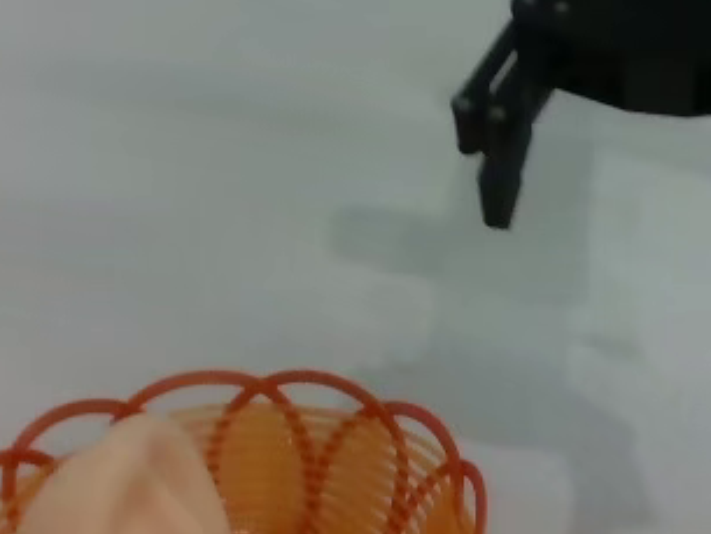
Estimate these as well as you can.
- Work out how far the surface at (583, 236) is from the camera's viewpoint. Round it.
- 60 cm, roughly.
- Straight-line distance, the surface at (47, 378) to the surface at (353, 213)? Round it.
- ~17 cm
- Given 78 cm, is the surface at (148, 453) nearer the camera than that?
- yep
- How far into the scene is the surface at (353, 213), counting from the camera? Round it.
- About 60 cm.
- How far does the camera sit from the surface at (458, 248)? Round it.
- Approximately 58 cm.
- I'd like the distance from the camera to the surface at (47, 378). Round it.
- Somewhere near 48 cm.
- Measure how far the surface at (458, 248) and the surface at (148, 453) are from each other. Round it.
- About 26 cm.
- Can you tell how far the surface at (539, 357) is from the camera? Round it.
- Around 51 cm.
